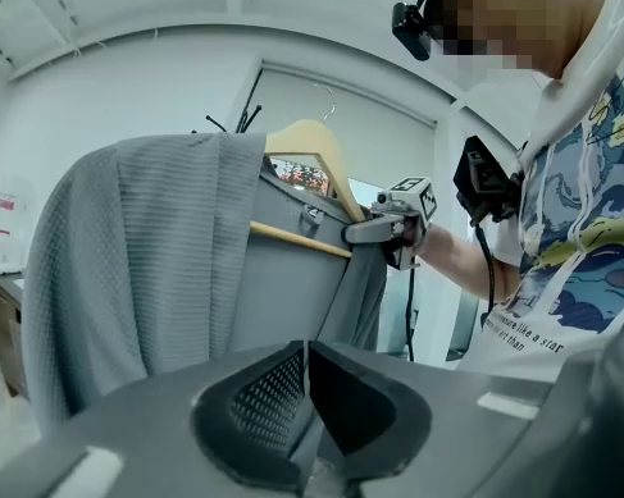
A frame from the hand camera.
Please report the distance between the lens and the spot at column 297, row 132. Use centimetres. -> In this image, the depth of the spot at column 297, row 132 is roughly 21.7 cm.
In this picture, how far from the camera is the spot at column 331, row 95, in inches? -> In this image, the depth of the spot at column 331, row 95 is roughly 46.4 in.
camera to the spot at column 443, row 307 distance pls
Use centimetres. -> The spot at column 443, row 307 is at a depth of 115.8 cm.
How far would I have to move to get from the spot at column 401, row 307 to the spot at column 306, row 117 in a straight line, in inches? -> Taking depth into account, the spot at column 401, row 307 and the spot at column 306, row 117 are 64.2 in apart.
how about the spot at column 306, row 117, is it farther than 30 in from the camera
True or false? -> true
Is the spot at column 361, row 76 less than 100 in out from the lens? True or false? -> true
